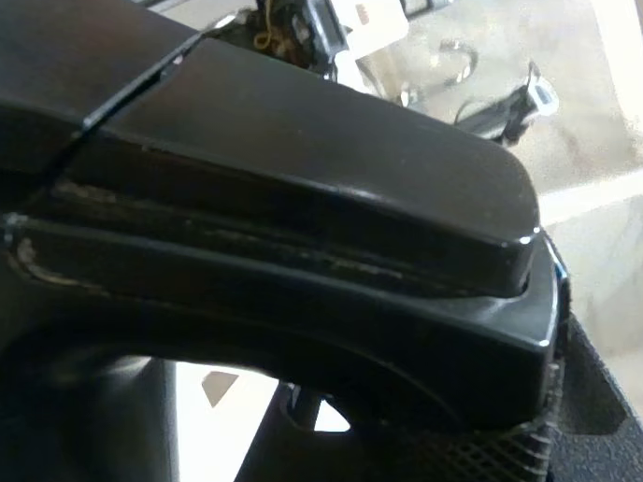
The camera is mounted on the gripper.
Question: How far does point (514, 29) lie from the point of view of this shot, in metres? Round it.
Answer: 1.5

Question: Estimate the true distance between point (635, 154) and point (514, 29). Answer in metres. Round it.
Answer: 0.5

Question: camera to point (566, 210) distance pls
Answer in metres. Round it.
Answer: 1.3

